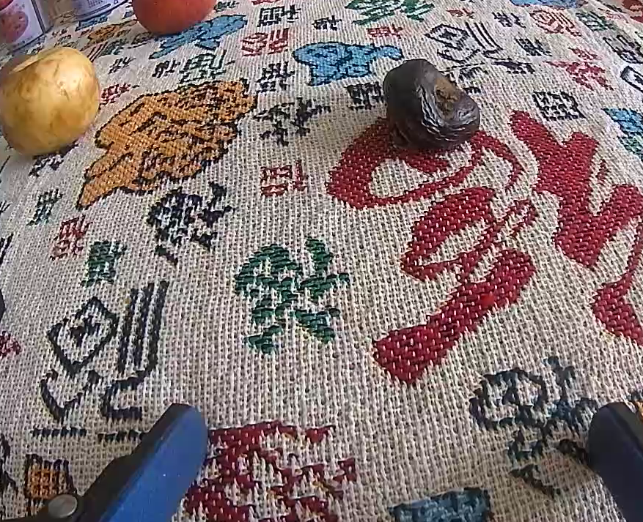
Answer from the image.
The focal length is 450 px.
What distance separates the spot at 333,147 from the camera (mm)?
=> About 177 millimeters from the camera.
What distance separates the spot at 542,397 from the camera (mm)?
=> About 103 millimeters from the camera.
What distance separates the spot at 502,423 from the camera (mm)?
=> About 101 millimeters from the camera.
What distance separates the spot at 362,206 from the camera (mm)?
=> About 154 millimeters from the camera.
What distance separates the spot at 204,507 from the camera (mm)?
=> About 99 millimeters from the camera.
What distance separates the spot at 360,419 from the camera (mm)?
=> About 109 millimeters from the camera.
